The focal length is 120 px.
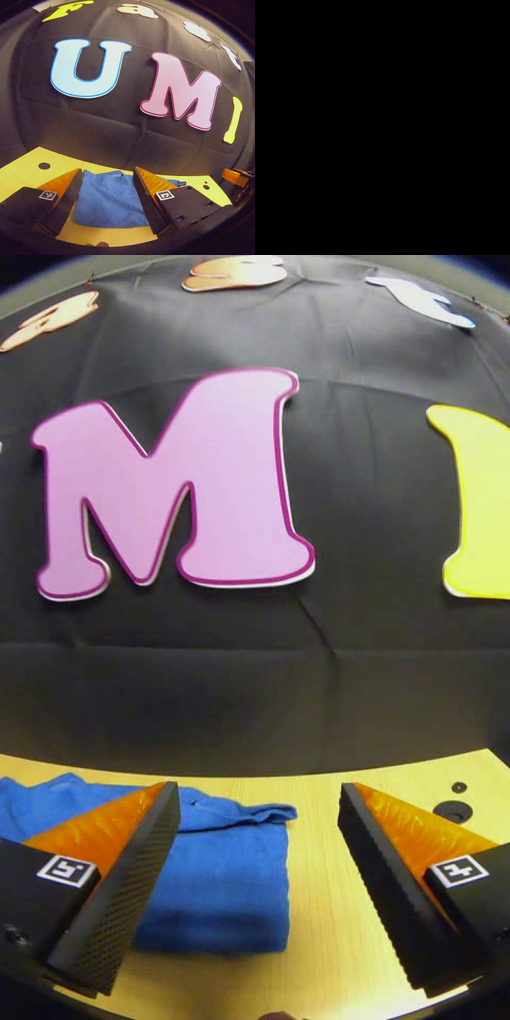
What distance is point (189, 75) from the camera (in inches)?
14.87

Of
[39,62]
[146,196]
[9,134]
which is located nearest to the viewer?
[146,196]

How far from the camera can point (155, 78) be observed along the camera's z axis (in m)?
0.39

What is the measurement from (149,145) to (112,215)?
34.4 cm

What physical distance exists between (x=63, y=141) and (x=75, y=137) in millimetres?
78

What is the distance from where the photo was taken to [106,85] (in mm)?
391

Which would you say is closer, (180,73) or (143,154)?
(180,73)

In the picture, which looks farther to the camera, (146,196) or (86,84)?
(86,84)

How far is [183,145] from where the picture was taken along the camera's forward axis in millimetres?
480

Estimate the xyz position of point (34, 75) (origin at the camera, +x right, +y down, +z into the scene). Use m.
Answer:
(-0.425, -0.292, 0.347)

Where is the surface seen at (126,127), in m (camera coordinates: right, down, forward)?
(-0.002, -0.001, 0.455)

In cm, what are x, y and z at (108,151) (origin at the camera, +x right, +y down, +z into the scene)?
(-8.5, 12.4, 49.3)

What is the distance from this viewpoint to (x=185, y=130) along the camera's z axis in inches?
18.02

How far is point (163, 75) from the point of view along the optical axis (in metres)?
0.38

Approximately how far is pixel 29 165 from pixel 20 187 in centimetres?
16.4

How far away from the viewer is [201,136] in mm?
466

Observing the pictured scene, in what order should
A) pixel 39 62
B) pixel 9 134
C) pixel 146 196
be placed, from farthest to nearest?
1. pixel 9 134
2. pixel 39 62
3. pixel 146 196

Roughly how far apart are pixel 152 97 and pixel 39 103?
1.642 ft

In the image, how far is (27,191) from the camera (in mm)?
50

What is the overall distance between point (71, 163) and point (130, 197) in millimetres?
333

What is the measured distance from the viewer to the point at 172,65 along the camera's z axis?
36.5 cm

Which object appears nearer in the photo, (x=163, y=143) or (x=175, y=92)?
(x=175, y=92)

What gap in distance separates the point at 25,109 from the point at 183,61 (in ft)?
2.62
